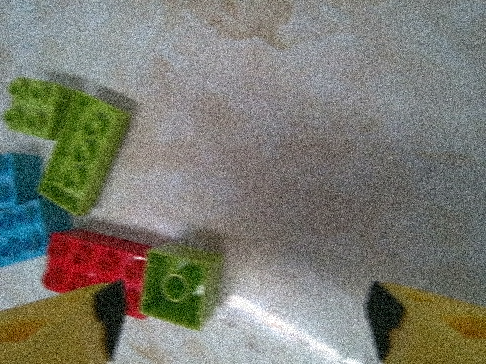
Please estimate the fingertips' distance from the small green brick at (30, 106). 16.3 cm.
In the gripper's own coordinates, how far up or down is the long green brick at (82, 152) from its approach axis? 1.5 cm up.
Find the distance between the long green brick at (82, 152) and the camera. 17.2 cm.
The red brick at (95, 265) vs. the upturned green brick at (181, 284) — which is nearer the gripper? The upturned green brick.
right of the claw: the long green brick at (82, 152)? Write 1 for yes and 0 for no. 0
